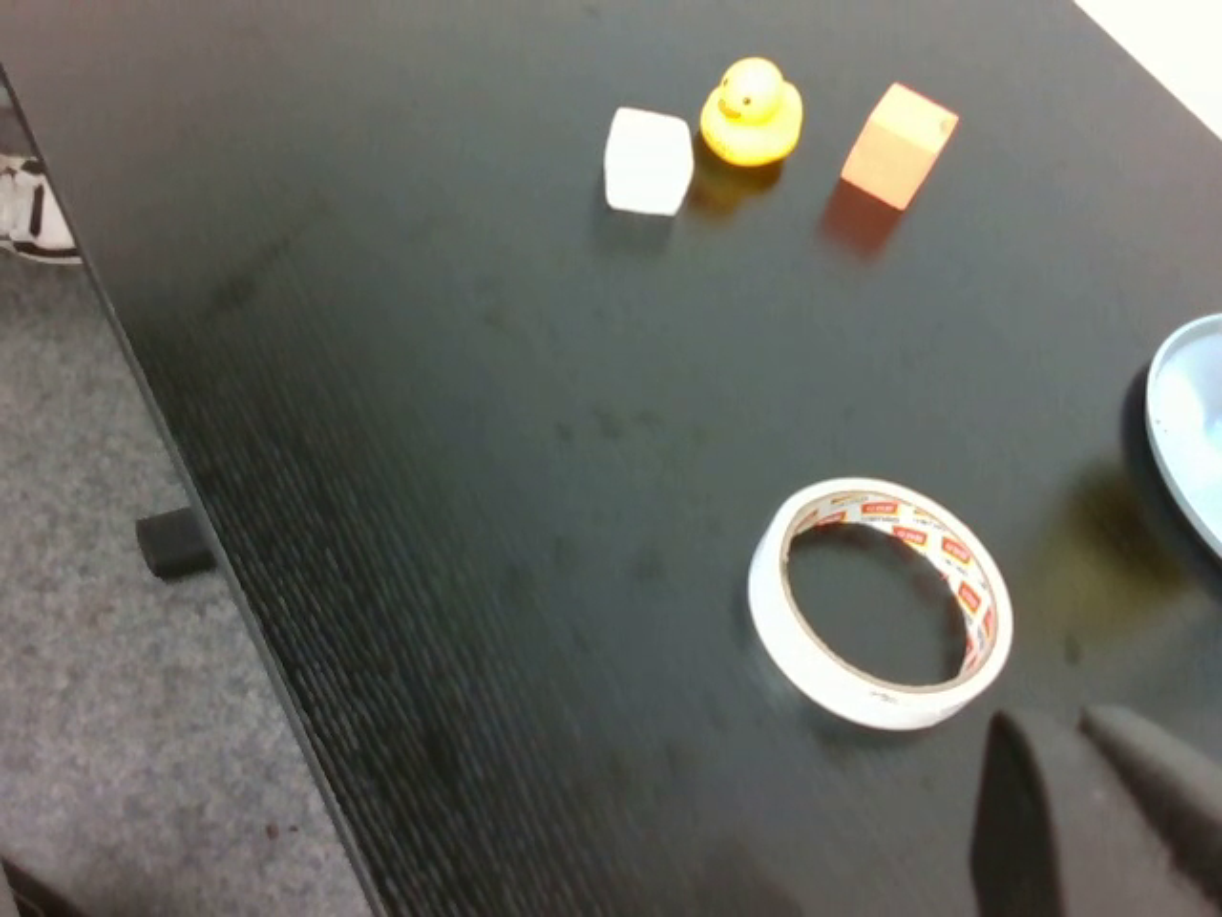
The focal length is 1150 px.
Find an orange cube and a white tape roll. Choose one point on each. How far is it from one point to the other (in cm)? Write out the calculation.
Orange cube: at (902, 142), depth ≈ 50.5 cm
White tape roll: at (898, 511), depth ≈ 41.5 cm
Offset in the image plane ≈ 16.0 cm
Depth offset = 50.5 − 41.5 = 9.0 cm
Total distance = √(offset in the image plane² + depth offset²) = √(16.0² + 9.0²) = 18.4 cm
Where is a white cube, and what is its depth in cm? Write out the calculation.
Location: (646, 161)
Edges: (640, 213), (657, 113)
Size in the image = √((657 − 640)² + (213 − 113)²) = 101 px
Actual size ≈ 4.1 cm
Depth = focal length × actual size ÷ size in the image = 1150 × 4.1 ÷ 101 = 46.7 cm
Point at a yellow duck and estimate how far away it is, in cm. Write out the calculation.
Location: (753, 113)
Edges: (715, 88), (795, 143)
Size in the image = √((795 − 715)² + (143 − 88)²) = 97 px
Actual size ≈ 4.4 cm
Depth = focal length × actual size ÷ size in the image = 1150 × 4.4 ÷ 97 = 52.2 cm
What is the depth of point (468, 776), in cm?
33.8
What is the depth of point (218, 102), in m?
0.466
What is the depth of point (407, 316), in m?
0.427
